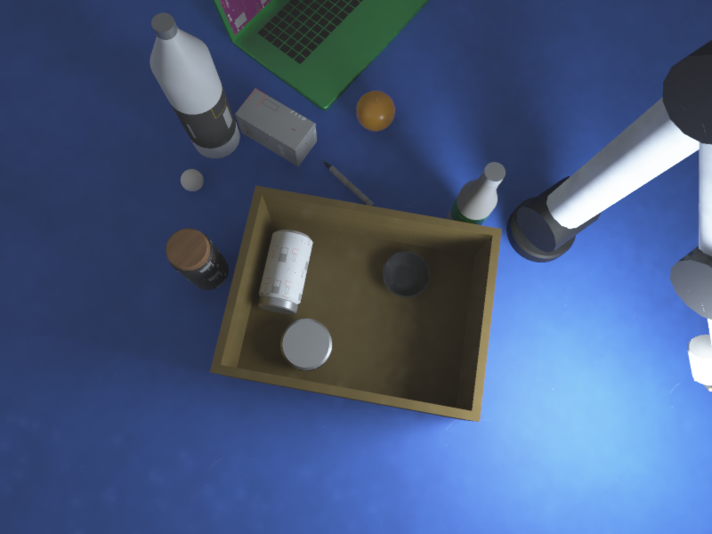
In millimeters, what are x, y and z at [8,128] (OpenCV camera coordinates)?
(-655, -261, 1000)

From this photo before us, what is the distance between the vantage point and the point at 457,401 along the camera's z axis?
34.60 inches

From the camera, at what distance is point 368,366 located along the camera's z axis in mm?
901

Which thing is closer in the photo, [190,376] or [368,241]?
[190,376]

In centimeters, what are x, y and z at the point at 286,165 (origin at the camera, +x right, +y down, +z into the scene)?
(-13.1, -18.9, 99.4)

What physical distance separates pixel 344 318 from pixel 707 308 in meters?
0.526

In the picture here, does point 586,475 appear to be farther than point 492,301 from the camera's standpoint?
Yes

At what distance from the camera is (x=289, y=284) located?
86.6cm

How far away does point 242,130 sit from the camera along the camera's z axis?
0.995 meters

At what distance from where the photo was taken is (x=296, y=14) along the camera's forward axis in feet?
3.493

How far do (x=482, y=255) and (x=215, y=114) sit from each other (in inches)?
19.65

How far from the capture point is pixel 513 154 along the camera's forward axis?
1.012m

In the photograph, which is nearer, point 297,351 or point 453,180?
point 297,351

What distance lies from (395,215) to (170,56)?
399 millimetres

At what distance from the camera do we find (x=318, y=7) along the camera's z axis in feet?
3.512

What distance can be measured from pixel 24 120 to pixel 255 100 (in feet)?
1.482

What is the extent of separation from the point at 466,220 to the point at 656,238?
389 mm

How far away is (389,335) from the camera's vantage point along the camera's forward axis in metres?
0.915

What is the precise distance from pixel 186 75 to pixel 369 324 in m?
0.486

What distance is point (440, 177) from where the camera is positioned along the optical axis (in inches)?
39.21

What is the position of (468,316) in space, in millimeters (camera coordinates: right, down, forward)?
(194, 85, 916)
